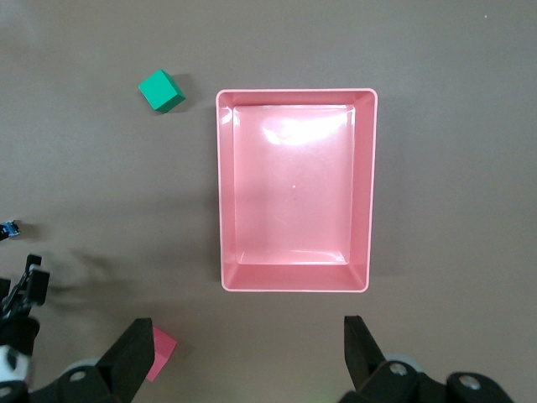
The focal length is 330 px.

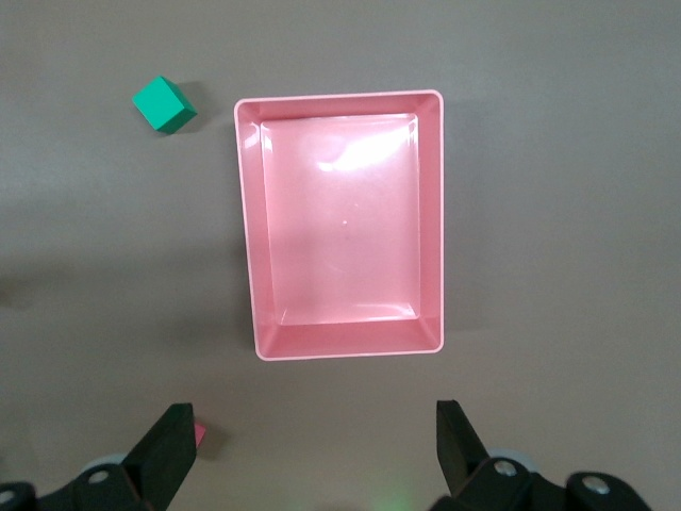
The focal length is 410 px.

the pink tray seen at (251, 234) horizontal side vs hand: left
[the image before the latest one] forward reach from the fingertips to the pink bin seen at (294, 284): 37.4 centimeters
